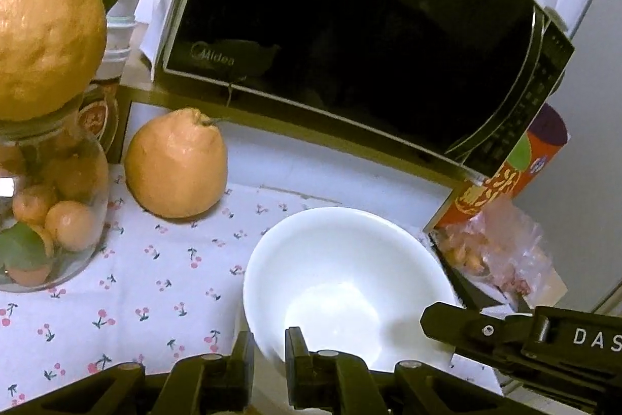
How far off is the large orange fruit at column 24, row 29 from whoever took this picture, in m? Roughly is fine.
Depth: 0.11 metres.
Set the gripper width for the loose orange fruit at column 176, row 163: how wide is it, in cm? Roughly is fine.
9 centimetres wide.
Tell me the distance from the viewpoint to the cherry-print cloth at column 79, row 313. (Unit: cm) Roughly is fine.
The cherry-print cloth at column 79, row 313 sits about 23 centimetres away.
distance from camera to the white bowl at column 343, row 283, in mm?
The camera is 223 millimetres from the white bowl at column 343, row 283.
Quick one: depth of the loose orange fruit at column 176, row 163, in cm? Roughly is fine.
It's roughly 29 centimetres from the lens.
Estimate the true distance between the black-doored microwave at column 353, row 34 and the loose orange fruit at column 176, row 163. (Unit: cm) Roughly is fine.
~19 centimetres
